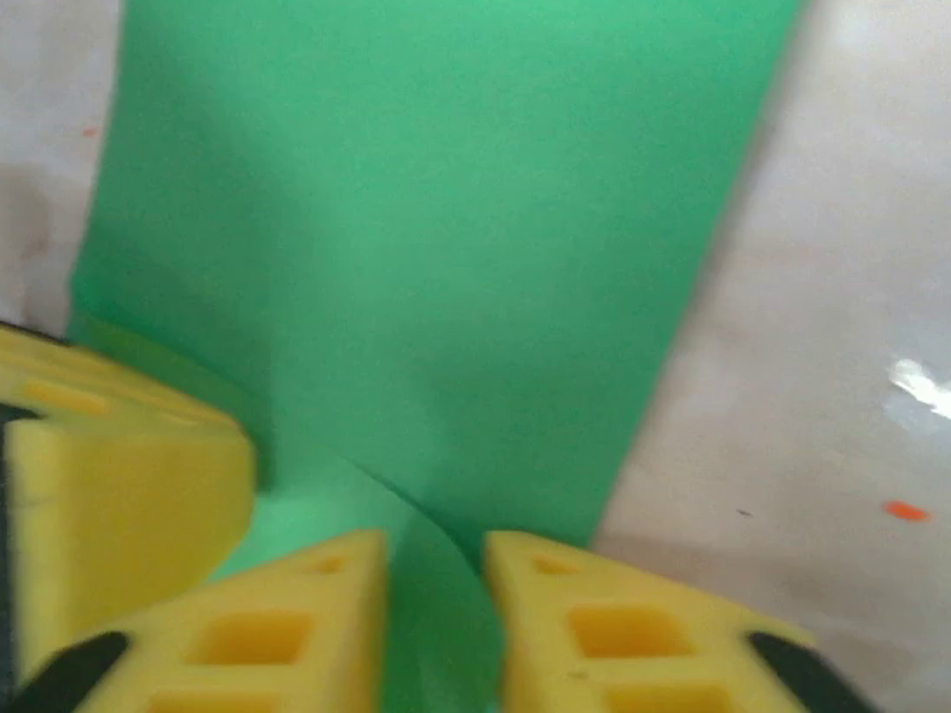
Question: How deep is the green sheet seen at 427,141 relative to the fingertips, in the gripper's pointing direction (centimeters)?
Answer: Approx. 2.3 centimeters.

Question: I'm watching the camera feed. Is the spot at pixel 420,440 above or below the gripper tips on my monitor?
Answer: Above.

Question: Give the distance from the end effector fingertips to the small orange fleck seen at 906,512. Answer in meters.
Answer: About 0.056 meters.

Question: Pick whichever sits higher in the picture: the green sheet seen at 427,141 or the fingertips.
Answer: The green sheet seen at 427,141.

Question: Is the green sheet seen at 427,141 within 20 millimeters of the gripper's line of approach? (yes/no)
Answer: no

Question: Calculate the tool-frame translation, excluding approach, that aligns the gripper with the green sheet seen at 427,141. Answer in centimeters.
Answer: Left: 0.2 centimeters, up: 5.2 centimeters.

